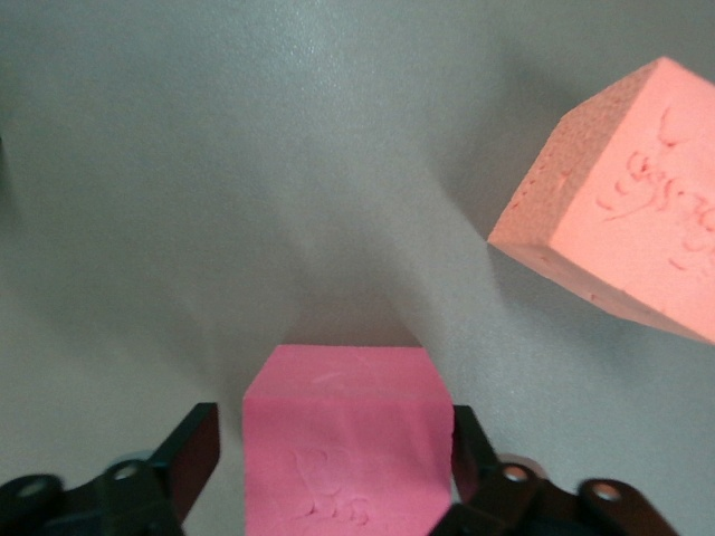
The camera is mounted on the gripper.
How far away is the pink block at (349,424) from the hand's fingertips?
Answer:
Around 4.5 centimetres to the pink block at (349,424).
